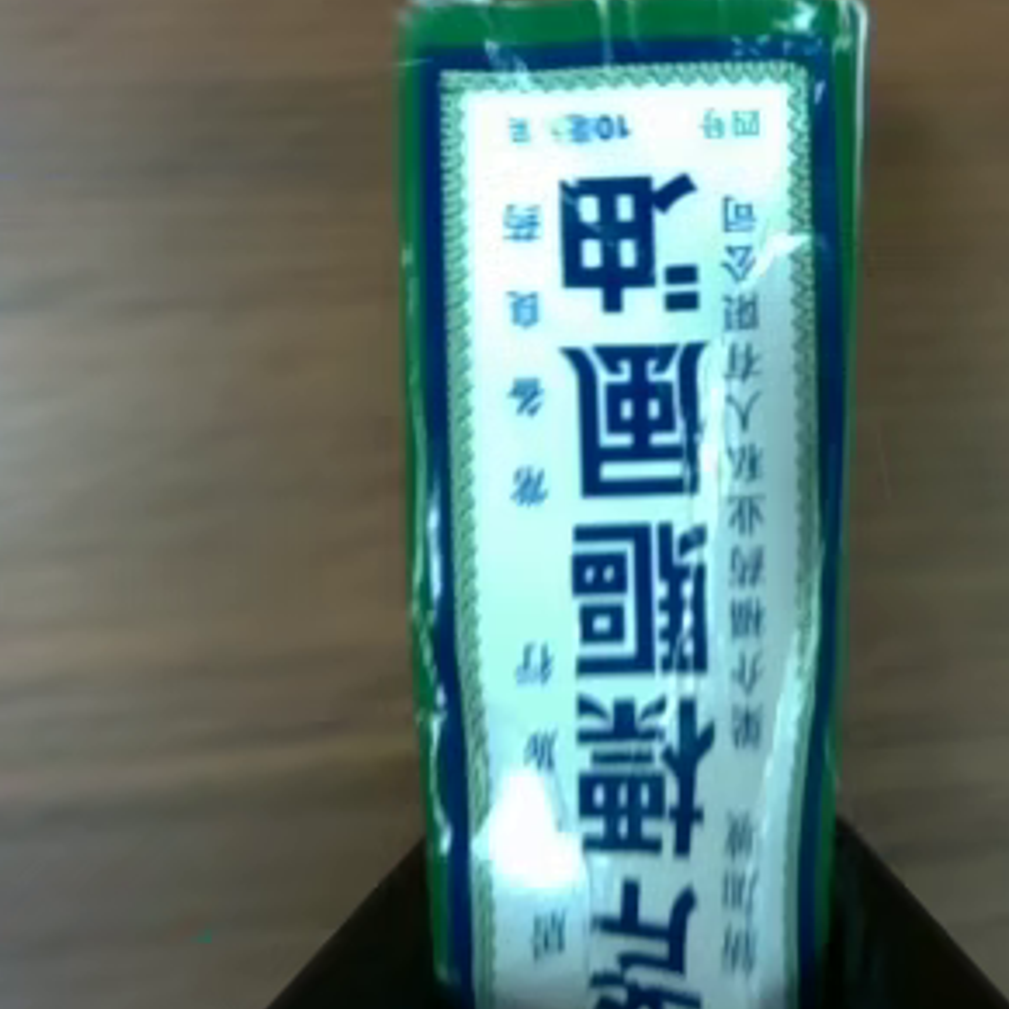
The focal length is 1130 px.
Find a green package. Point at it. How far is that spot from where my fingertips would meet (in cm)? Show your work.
Where the fingertips would meet: pixel (641, 868), depth ≈ 9.5 cm
Green package: pixel (629, 123), depth ≈ 6.5 cm
Forward = object depth - fingertip depth = 6.5 - 9.5 = -3.0 cm
Right of the fingertips ≈ -0.1 cm
Down from the fingertips ≈ -5.4 cm
Total distance = √(forward² + right² + down²) = √((-3.0)² + (-0.1)² + (-5.4)²) = 6.2 cm
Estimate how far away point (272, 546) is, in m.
0.100
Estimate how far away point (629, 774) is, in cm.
6.9
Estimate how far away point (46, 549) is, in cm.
9.7
